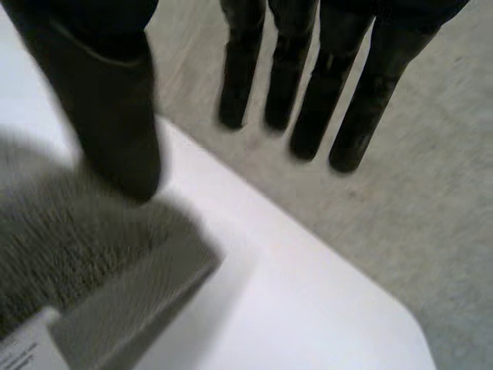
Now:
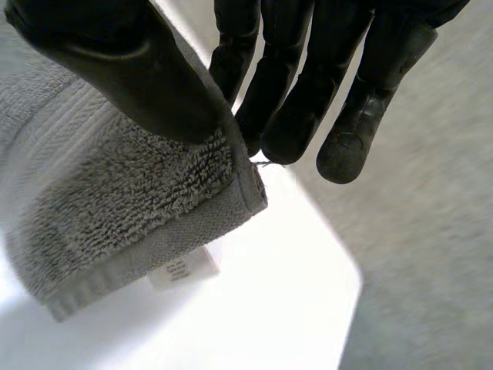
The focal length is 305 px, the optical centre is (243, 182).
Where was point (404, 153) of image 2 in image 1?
[419, 154]
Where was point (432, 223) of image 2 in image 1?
[480, 226]
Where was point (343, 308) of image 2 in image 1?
out of view
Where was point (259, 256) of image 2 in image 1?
[309, 356]
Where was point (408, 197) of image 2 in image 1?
[441, 204]
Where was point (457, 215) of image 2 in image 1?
out of view
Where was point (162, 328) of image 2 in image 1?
out of view
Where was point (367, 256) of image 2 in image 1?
[412, 290]
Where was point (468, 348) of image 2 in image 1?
out of view
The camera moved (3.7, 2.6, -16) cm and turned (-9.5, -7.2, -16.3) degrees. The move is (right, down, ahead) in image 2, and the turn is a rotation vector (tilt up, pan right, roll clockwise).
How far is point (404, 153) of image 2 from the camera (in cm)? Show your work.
Same point in image 1: (419, 154)
Lens distortion: small
Without the rotation = (419, 154) rotated by (9.5, 7.2, 16.3) degrees = (486, 160)
Disparity in x = 486 − 404 = 82 px
Pixels from centre = 486 − 243 = 243 px
Depth = (focal length × move right − pixels from centre × move ahead) / disparity = (305 × 3.7 − 243 × (-16)) / 82 = (1128.5 − (-3888)) / 82 = 5016.5 / 82 = 61.2 cm
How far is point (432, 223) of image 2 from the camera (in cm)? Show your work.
Same point in image 1: (480, 226)
Lens distortion: small
Without the rotation = (480, 226) rotated by (9.5, 7.2, 16.3) degrees = (522, 253)
Disparity in x = 522 − 432 = 90 px
Pixels from centre = 522 − 243 = 279 px
Depth = (focal length × move right − pixels from centre × move ahead) / disparity = (305 × 3.7 − 279 × (-16)) / 90 = (1128.5 − (-4464)) / 90 = 5592.5 / 90 = 62.1 cm
